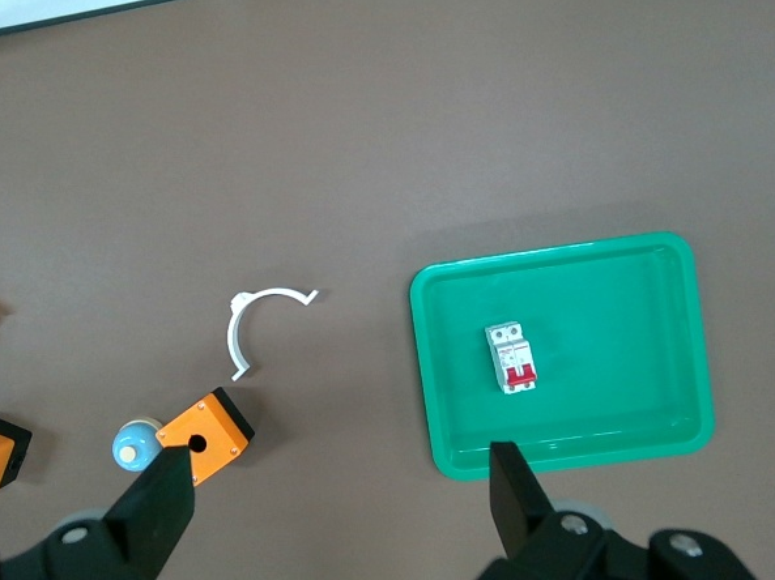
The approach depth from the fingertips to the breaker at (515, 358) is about 38.3 centimetres.
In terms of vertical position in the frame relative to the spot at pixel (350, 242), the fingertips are further down.
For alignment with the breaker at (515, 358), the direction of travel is right.
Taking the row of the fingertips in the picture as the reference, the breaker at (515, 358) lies above it.
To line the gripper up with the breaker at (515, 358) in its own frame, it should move 17.0 centimetres to the right and 8.4 centimetres down.
